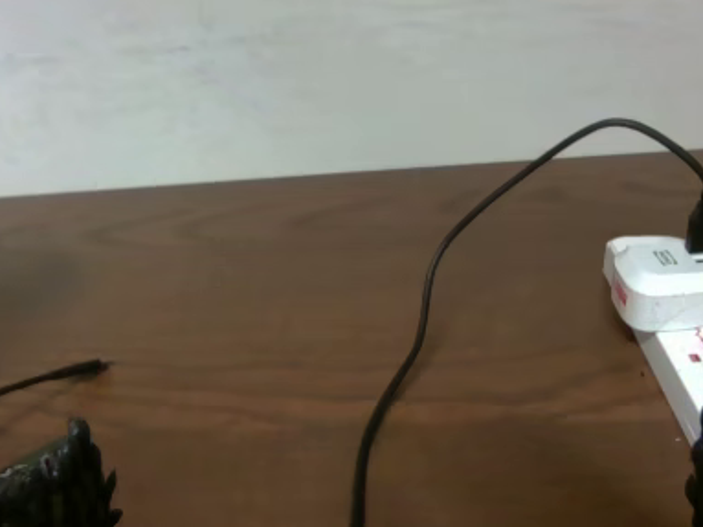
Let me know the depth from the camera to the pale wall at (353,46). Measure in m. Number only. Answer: 0.558
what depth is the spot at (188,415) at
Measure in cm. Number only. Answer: 35.0
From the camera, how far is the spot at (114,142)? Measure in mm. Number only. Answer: 632
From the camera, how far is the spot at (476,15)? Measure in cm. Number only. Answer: 53.3
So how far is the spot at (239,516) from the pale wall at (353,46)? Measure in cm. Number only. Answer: 42.6
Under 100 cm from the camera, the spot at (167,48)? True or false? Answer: true
